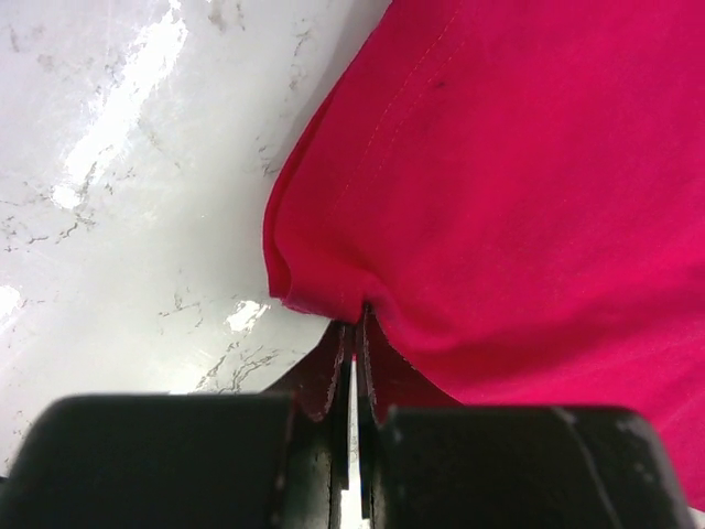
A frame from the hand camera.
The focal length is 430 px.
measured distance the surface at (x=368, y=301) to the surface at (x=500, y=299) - 5.4cm
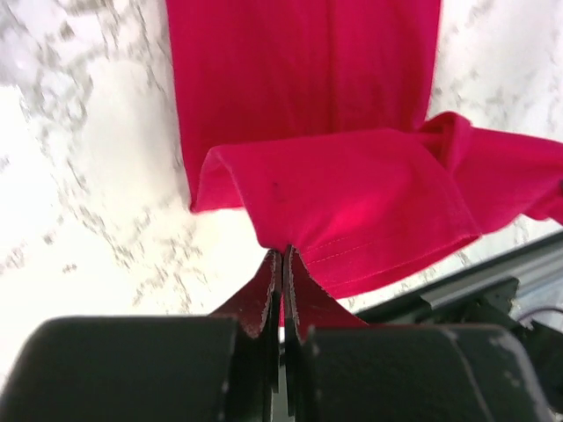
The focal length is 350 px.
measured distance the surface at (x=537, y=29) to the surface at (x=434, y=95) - 14.6cm
